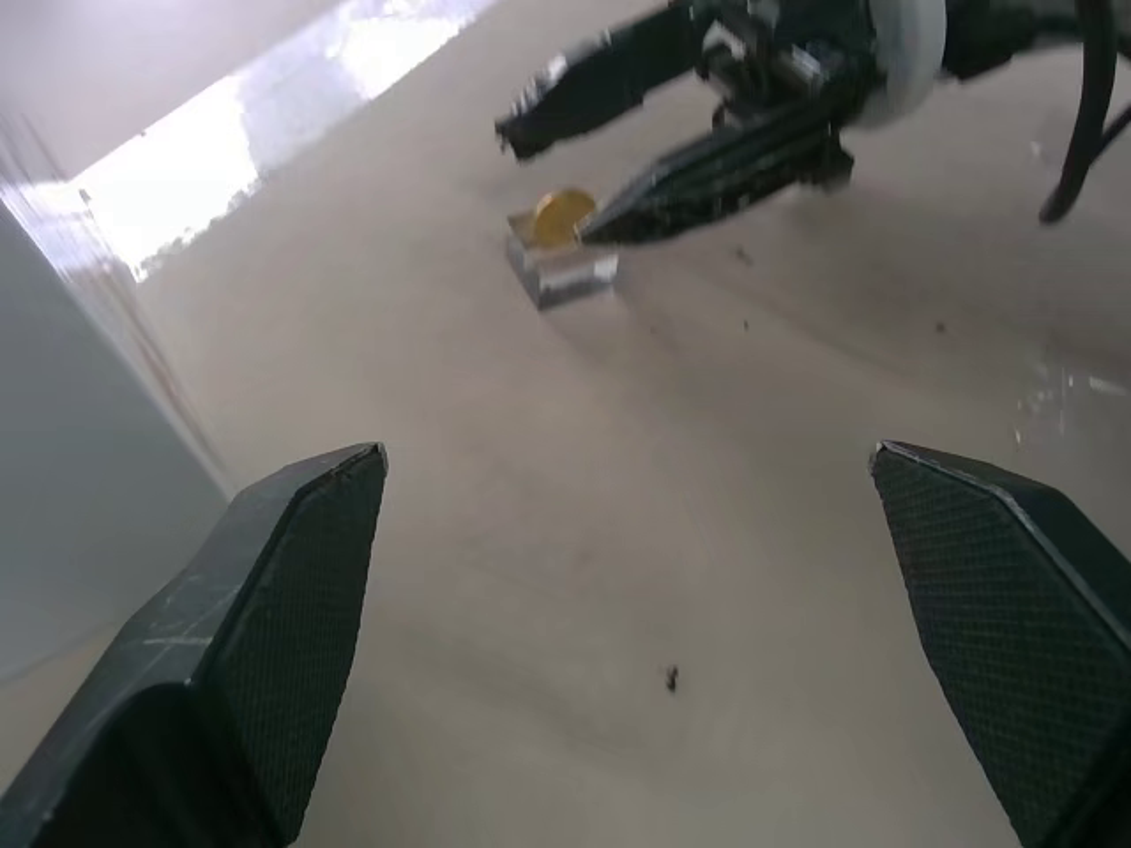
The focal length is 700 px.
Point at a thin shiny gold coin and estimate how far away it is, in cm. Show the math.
Position in the image: (568, 207)
Edge pixels: (541, 245), (577, 189)
Apparent span = √((577 - 541)² + (245 - 189)²) = 67 px
Actual span ≈ 2.3 cm
Distance from the camera = focal length · actual span / apparent span = 700 · 2.3 / 67 = 24.0 cm
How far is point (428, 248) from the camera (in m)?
0.241
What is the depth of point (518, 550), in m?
0.183
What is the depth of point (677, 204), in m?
0.194
